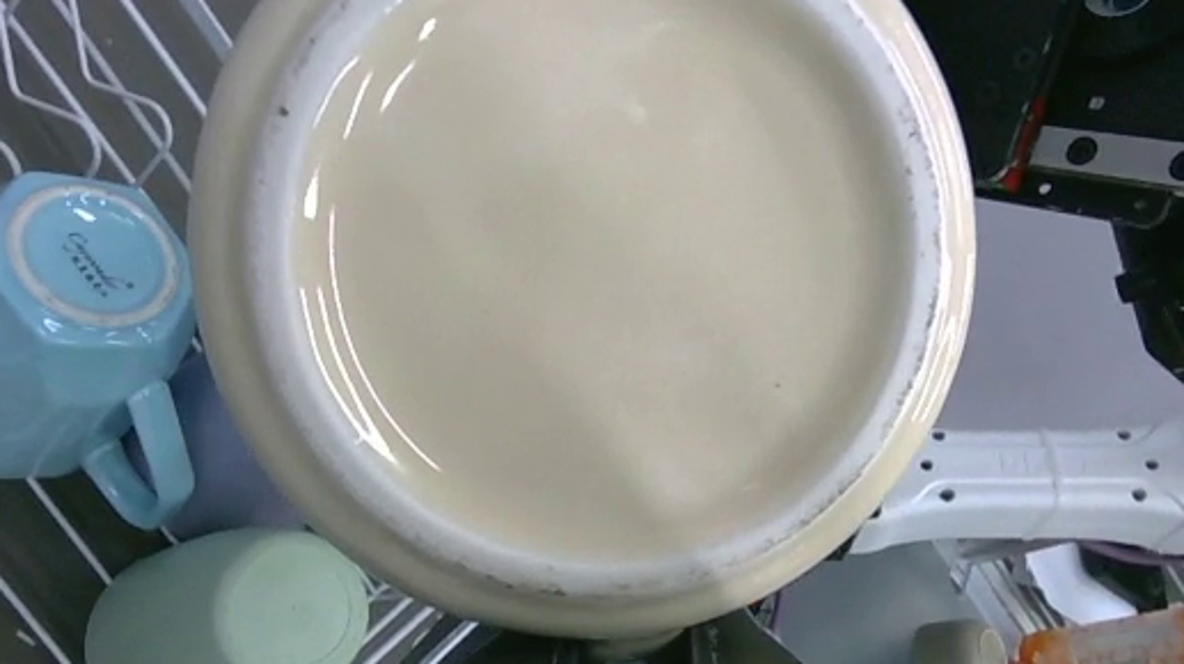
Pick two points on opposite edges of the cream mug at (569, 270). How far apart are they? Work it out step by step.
Physical size ≈ 8.1 cm
Endpoints: (195, 270), (972, 270)
Size in the image = 972 − 195 = 777 px
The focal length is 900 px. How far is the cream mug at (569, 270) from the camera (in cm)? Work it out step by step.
Distance from the camera = focal length × physical size / size in the image = 900 × 8.1 / 777 = 9.4 cm
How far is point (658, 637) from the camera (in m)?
0.107
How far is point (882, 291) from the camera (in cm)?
9.7
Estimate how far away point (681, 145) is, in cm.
9.3
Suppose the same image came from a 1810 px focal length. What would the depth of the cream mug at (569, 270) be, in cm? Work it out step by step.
Distance from the camera = focal length × physical size / size in the image = 1810 × 8.1 / 777 = 18.9 cm
